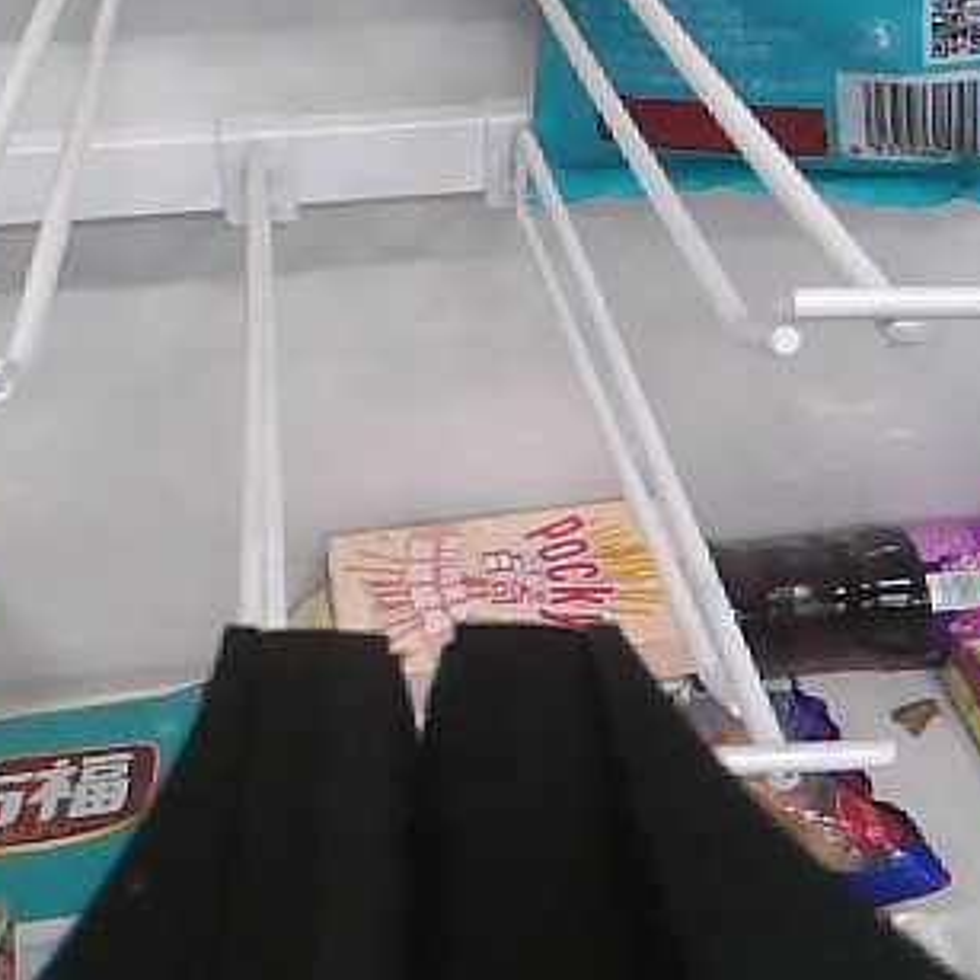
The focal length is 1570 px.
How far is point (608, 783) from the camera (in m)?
0.099
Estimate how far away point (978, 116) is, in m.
0.461
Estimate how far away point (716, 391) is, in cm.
66.9
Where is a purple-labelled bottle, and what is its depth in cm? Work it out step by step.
Location: (885, 595)
Edge pixels: (936, 518), (948, 645)
Apparent size = √((948 − 936)² + (645 − 518)²) = 128 px
True size ≈ 5.6 cm
Depth = focal length × true size ÷ apparent size = 1570 × 5.6 ÷ 128 = 68.7 cm
